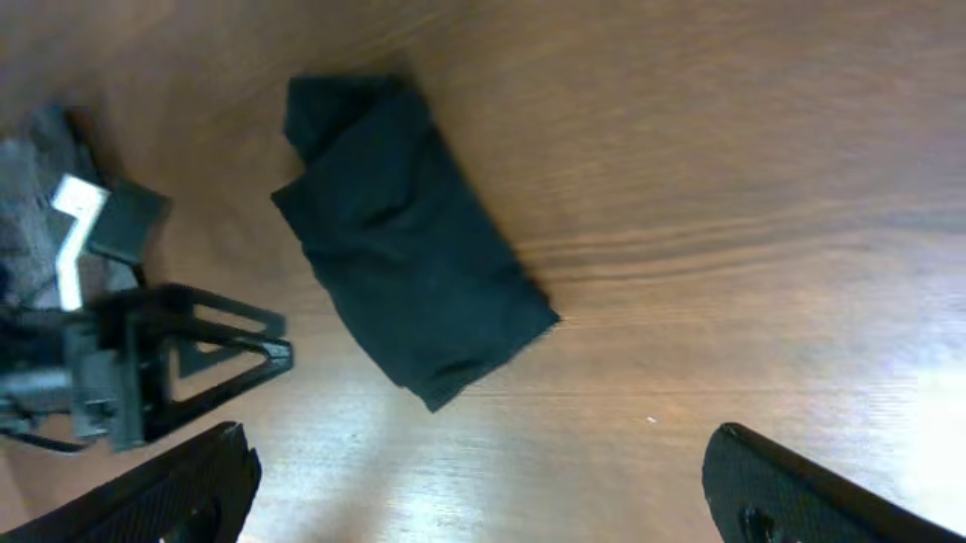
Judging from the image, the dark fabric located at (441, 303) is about 0.243 m long.
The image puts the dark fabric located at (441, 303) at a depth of 0.333 m.
